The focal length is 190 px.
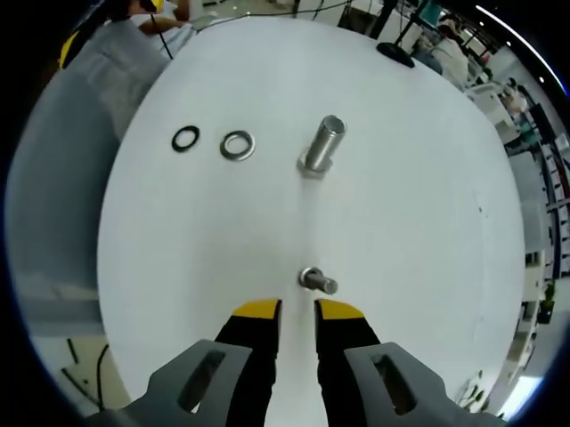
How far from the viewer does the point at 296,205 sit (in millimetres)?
172

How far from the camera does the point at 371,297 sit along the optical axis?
0.164 metres

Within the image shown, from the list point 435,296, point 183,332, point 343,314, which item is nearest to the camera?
point 343,314

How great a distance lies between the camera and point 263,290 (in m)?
0.153

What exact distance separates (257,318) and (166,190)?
0.153m

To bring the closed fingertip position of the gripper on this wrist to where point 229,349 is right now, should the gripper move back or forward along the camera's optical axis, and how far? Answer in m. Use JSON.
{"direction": "back", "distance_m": 0.067}

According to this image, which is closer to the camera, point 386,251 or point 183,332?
point 183,332

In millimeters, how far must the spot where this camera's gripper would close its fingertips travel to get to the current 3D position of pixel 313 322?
47

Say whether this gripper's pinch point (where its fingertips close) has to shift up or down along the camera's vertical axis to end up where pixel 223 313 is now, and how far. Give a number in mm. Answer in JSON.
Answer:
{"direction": "down", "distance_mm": 24}

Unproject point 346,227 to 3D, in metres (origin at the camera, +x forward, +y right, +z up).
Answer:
(0.175, 0.053, -0.009)

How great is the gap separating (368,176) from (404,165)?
66 millimetres

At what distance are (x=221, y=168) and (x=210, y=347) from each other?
15.5 cm

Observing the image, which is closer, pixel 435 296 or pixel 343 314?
pixel 343 314

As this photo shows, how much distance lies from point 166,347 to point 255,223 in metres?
0.164

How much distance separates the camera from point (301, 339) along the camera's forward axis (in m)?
0.148

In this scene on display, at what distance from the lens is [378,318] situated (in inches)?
6.32

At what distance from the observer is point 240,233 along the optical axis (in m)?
0.161

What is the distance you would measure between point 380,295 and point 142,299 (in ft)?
0.801

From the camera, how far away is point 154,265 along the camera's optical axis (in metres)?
0.142

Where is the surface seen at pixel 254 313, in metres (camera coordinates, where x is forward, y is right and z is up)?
(0.088, -0.019, -0.050)

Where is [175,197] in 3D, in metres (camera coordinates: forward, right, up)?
(0.158, -0.112, 0.019)

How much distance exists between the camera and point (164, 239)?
0.149 metres

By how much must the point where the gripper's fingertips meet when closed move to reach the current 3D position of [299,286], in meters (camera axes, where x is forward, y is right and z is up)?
(0.033, 0.003, 0.001)

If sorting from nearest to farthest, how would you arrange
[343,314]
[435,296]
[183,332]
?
[343,314]
[183,332]
[435,296]

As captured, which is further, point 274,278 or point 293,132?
point 293,132

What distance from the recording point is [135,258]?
140 millimetres

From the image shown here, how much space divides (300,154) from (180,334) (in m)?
0.218
